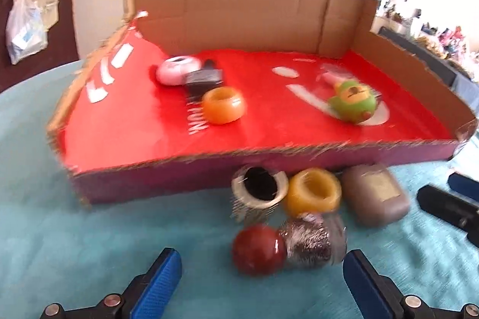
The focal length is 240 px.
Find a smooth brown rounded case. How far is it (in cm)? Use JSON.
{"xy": [375, 193], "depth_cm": 14.3}
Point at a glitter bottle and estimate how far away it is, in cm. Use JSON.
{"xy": [312, 243], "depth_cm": 10.8}
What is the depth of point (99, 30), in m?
0.85
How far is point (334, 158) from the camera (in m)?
0.14
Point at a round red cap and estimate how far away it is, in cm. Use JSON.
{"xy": [258, 250], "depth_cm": 10.3}
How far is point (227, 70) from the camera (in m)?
0.25
